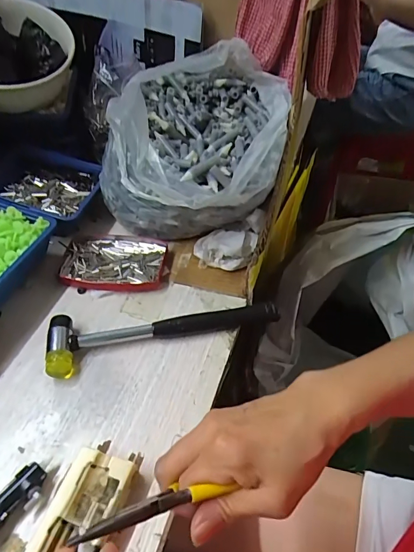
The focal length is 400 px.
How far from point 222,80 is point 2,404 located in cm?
44.7

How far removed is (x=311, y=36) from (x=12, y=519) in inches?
20.37

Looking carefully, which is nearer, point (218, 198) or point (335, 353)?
point (218, 198)

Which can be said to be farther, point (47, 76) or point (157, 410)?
point (47, 76)

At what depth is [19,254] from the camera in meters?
0.427

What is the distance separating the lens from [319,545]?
39.9cm

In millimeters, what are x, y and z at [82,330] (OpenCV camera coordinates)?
(-130, 57, 418)

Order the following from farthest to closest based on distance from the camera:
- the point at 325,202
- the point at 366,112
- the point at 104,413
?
the point at 325,202 > the point at 366,112 > the point at 104,413

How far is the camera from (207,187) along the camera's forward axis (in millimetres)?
419

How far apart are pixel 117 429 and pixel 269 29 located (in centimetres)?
52.0

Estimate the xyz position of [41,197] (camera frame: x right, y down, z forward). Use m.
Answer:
(-0.215, -0.102, 0.521)

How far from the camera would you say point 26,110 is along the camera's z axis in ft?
1.722

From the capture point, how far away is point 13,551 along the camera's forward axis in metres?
0.282

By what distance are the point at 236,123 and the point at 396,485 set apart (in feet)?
1.423

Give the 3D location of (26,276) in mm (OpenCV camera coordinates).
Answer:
(-210, 0, 465)

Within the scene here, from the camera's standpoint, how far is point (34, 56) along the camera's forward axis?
51.7 centimetres

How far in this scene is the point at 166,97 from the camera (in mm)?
507

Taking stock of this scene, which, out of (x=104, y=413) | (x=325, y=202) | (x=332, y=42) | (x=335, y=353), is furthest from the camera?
(x=325, y=202)

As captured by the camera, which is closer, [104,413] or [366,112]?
[104,413]

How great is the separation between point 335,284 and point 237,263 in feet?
1.501

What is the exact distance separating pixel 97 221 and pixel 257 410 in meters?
0.387

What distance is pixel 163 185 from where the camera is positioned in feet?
1.378

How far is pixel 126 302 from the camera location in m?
0.446
